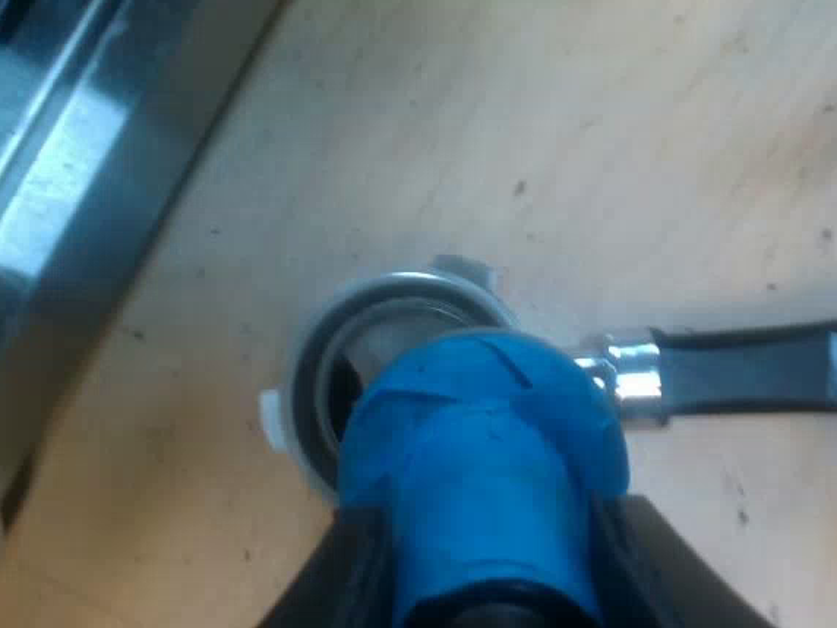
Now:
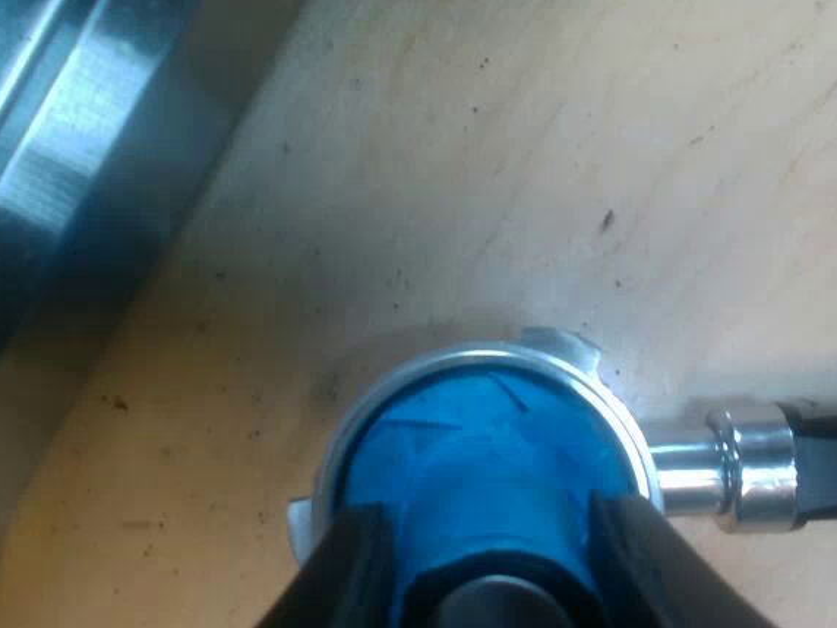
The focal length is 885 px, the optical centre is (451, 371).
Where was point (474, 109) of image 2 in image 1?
[413, 102]
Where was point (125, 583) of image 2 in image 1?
[139, 478]
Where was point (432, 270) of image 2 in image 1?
[382, 227]
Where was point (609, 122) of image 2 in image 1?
[519, 111]
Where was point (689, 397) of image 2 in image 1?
[590, 326]
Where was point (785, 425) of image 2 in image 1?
[651, 340]
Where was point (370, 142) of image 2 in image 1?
[332, 129]
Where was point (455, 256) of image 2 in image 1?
[400, 217]
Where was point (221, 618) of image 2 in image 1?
[217, 506]
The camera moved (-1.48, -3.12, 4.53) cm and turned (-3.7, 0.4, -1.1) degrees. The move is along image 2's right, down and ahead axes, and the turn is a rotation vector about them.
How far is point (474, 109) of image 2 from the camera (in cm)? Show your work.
Match in image 1: (413, 102)
Lens distortion: small
Corrected for the turn = (413, 102) rotated by (3.7, -0.4, 1.1) degrees = (412, 37)
Parallax in y = 37 - 109 = -72 px
Pixels from centre = 37 - 371 = -334 px
Depth = (focal length * move down - pixels from centre * move ahead) / parallax = (885 * (-3.12) - (-334) * 4.53) / (-72) = (-2761.2 - (-1513.02)) / (-72) = -1248.18 / (-72) = 17.3 cm
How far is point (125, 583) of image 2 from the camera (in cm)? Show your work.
Match in image 1: (139, 478)
Lens distortion: small
Corrected for the turn = (139, 478) rotated by (3.7, -0.4, 1.1) degrees = (132, 415)
Parallax in y = 415 - 583 = -168 px
Pixels from centre = 415 - 371 = 44 px
Depth = (focal length * move down - pixels from centre * move ahead) / parallax = (885 * (-3.12) - 44 * 4.53) / (-168) = (-2761.2 - 199.32) / (-168) = -2960.52 / (-168) = 17.6 cm
